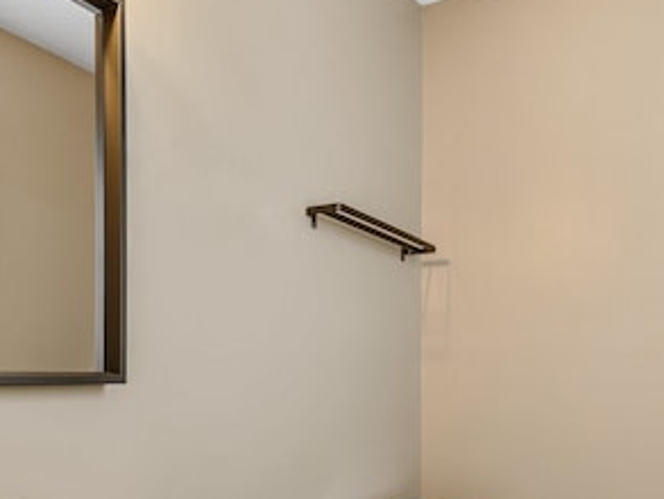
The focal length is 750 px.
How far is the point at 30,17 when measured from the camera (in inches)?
48.4

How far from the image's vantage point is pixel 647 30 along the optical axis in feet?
8.00

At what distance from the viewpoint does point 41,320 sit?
3.80 feet

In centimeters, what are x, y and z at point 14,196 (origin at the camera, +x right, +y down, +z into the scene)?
(-49, -8, 115)

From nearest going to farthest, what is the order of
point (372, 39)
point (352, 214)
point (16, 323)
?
1. point (16, 323)
2. point (352, 214)
3. point (372, 39)

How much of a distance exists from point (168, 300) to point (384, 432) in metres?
1.08

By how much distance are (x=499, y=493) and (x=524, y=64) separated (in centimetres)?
139

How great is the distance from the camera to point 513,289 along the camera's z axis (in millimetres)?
2487

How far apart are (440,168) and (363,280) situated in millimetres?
629

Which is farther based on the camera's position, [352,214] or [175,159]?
[352,214]

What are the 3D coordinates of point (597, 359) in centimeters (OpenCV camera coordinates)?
(80, 34, 233)

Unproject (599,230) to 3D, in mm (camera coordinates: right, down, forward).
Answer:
(808, -45, 2394)

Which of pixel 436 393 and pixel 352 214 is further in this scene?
pixel 436 393

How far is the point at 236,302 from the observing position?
64.5 inches

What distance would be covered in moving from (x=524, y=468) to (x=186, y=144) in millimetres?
1532

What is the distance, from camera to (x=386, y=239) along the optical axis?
234 centimetres

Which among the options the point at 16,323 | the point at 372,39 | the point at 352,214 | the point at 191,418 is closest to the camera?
the point at 16,323

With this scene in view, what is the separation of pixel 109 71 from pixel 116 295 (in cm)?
39

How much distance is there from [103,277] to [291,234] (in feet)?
2.18

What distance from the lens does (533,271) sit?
8.09 ft

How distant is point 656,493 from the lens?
2186mm

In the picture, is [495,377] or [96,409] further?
[495,377]

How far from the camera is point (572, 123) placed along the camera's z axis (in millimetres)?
2487
